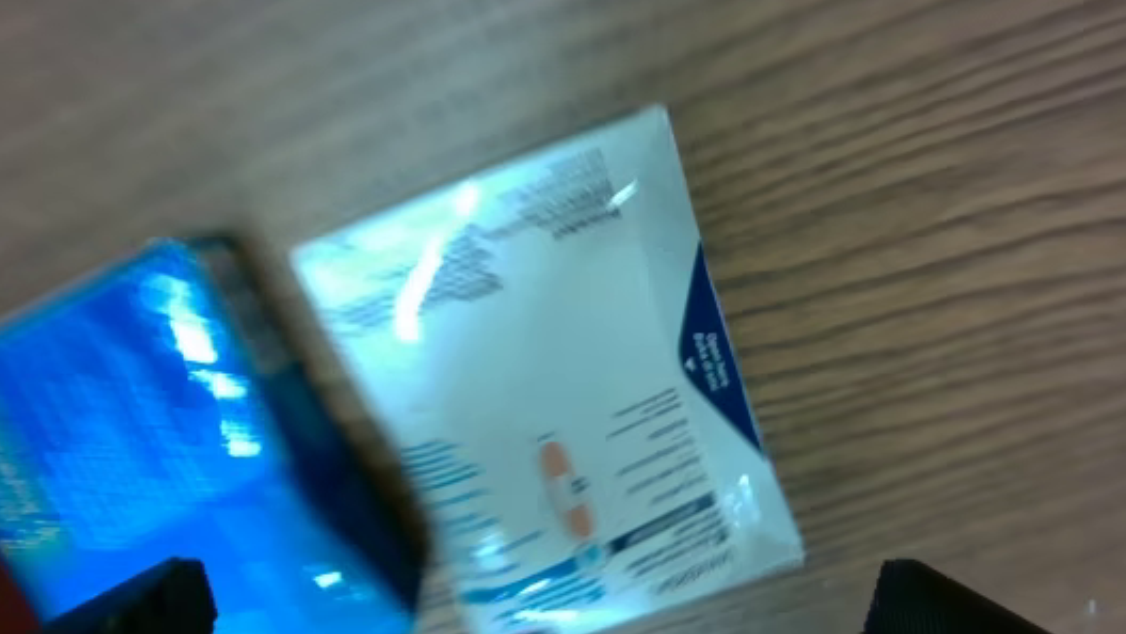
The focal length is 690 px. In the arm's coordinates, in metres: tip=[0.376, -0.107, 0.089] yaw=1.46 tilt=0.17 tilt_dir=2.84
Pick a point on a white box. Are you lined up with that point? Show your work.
White box: pixel (517, 302)
Spot straight below the gripper: (523, 438)
Offset right in the image ~ -0.001 m
Offset up in the image ~ 0.029 m
Image right, in the arm's axes = (cos(yaw), sin(yaw)) = (cos(1.46), sin(1.46)) = (0.111, 0.994)
Image up, in the arm's axes = (-sin(yaw), cos(yaw)) = (-0.994, 0.111)
Move = offset right * image right + offset up * image up = -0.001 * (0.111, 0.994) + 0.029 * (-0.994, 0.111) = (-0.029, 0.002) m
Goal = tip + move = (0.376, -0.107) + (-0.029, 0.002) = (0.347, -0.105) m
Distance to move = sqrt((-0.029)**2 + 0.002**2) = 0.029 m
Lined up (within 0.02 m)? 0.029 >= 0.02, so no
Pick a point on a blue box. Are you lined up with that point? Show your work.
Blue box: pixel (118, 430)
Spot straight below the gripper: (523, 438)
Offset right in the image ~ -0.093 m
Offset up in the image ~ -0.002 m
Image right, in the arm's axes = (cos(yaw), sin(yaw)) = (cos(1.46), sin(1.46)) = (0.111, 0.994)
Image up, in the arm's axes = (-sin(yaw), cos(yaw)) = (-0.994, 0.111)
Move = offset right * image right + offset up * image up = -0.093 * (0.111, 0.994) + (-0.002) * (-0.994, 0.111) = (-0.008, -0.093) m
Goal = tip + move = (0.376, -0.107) + (-0.008, -0.093) = (0.368, -0.200) m
Distance to move = sqrt((-0.008)**2 + (-0.093)**2) = 0.093 m
Lined up (within 0.02 m)? 0.093 >= 0.02, so no
